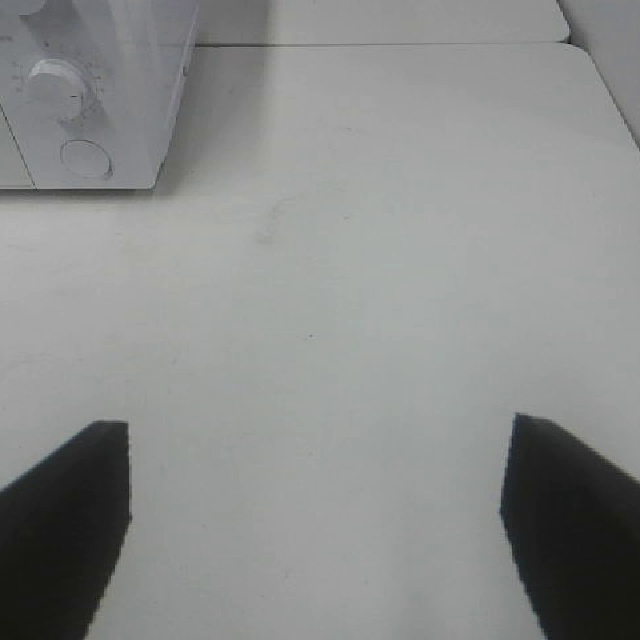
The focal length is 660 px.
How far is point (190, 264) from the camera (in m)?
0.486
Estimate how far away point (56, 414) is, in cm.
40.7
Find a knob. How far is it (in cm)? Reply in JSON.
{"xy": [58, 87], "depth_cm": 43.1}
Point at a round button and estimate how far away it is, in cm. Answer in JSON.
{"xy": [84, 159], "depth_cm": 49.4}
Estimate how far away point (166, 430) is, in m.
0.399
